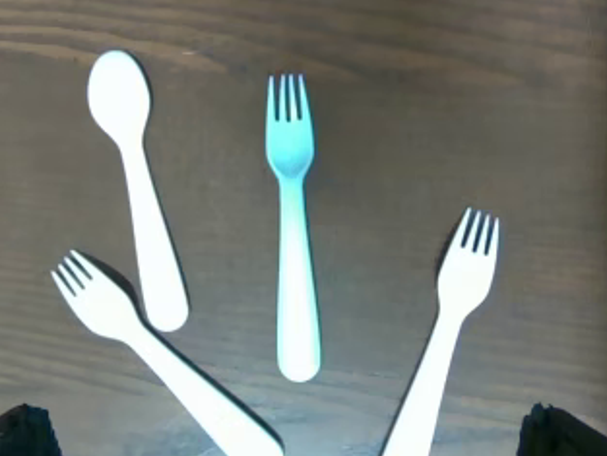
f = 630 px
Question: depth from camera for pixel (167, 412)
Answer: approximately 13 inches

Question: Tell me the distance from the camera to pixel (80, 45).
Answer: approximately 14 inches

Question: If I'm looking through this camera, how far away is pixel (264, 309)?
Answer: approximately 13 inches

Question: Say the depth of pixel (37, 299).
Answer: approximately 13 inches

